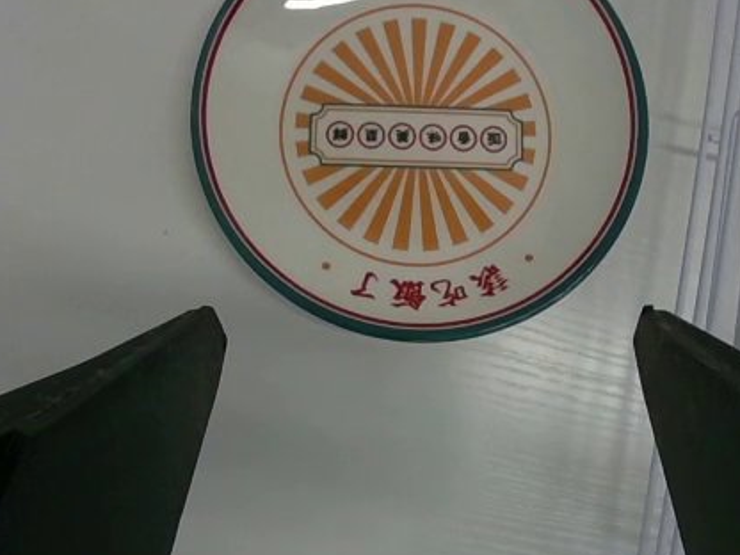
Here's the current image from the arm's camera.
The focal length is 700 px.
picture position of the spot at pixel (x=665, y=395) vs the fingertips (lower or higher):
Lower.
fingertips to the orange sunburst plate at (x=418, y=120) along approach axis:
16.6 cm.
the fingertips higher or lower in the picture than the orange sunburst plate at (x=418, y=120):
Lower.
